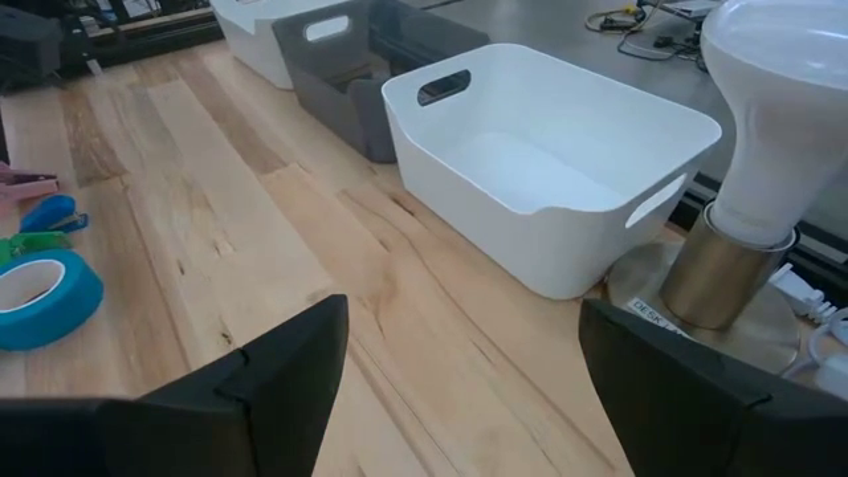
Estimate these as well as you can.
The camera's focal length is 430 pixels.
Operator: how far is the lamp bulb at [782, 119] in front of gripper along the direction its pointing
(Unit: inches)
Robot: 2.1 inches
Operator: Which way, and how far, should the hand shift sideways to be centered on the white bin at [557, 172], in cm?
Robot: right 10.0 centimeters
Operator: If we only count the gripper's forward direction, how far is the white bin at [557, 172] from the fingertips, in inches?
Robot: 10.4 inches
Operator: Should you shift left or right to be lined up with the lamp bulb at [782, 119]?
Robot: right
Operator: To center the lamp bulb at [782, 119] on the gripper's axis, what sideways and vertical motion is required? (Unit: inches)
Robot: right 4.3 inches, up 1.7 inches
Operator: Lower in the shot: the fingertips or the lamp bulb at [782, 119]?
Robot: the fingertips
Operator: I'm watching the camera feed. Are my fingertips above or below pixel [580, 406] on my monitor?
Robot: above
